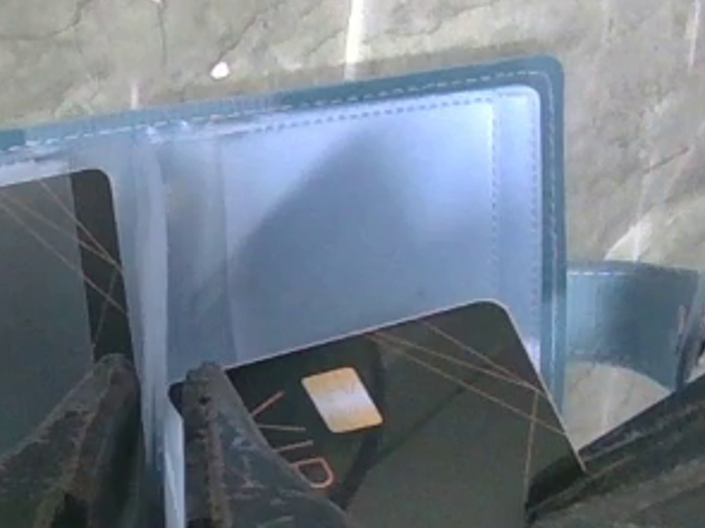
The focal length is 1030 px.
From this vantage point, how far off is the surface at (448, 232)?
Answer: Roughly 18.7 cm.
At what distance from the camera does the surface at (443, 522) appear?
Answer: 15.0 cm, roughly.
Work out how far the surface at (13, 350) is from the camera's viewpoint.
Answer: Close to 15.0 cm.
Based on this photo, what's the distance between the surface at (13, 350) and the surface at (319, 304)?
Answer: Best guess: 5.2 cm.
What distance is the surface at (682, 345) from the camera at?
Answer: Depth: 19.6 cm.
